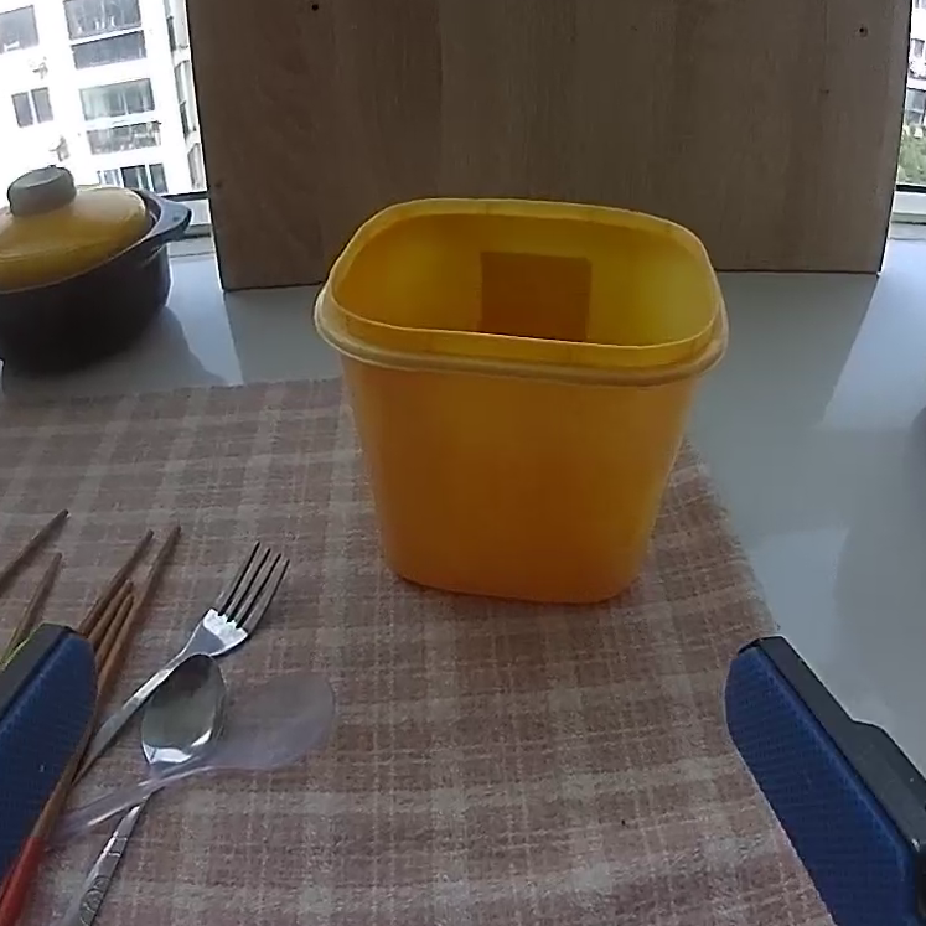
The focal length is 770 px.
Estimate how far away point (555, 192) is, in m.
0.535
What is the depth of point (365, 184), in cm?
52.9
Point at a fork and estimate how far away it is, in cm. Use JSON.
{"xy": [237, 612], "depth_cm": 32.9}
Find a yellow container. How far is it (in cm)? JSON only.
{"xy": [526, 350], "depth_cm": 23.5}
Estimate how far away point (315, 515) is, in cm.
37.8
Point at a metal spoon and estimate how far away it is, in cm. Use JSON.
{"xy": [182, 714], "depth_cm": 28.8}
